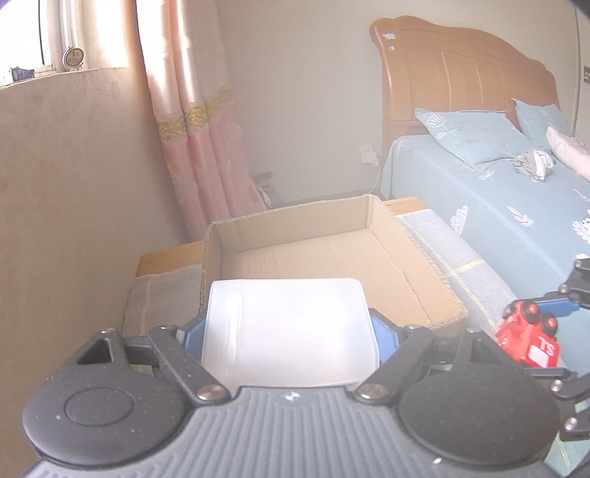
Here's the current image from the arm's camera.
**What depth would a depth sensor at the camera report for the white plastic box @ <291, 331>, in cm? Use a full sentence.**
The distance between the lens and the white plastic box @ <291, 331> is 12 cm.

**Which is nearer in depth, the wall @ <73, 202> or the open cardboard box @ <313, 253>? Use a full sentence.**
Between the open cardboard box @ <313, 253> and the wall @ <73, 202>, the nearer to the camera turns out to be the wall.

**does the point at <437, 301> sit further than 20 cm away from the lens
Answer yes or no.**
yes

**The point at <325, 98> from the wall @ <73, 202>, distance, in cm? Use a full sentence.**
The estimated distance from the wall @ <73, 202> to the point at <325, 98> is 123 cm.

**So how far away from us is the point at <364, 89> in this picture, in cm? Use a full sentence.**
The point at <364, 89> lies at roughly 119 cm from the camera.

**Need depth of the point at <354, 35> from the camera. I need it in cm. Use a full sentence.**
From the lens, the point at <354, 35> is about 101 cm away.

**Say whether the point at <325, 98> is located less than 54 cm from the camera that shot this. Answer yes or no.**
no

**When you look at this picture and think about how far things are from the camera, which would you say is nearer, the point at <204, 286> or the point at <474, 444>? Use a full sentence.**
Of the point at <204, 286> and the point at <474, 444>, the shallower in depth is the point at <474, 444>.

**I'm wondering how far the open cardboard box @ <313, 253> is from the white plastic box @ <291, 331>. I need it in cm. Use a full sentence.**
As the crow flies, the white plastic box @ <291, 331> to the open cardboard box @ <313, 253> is 29 cm.

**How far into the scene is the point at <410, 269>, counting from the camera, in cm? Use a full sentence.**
The depth at the point at <410, 269> is 33 cm.

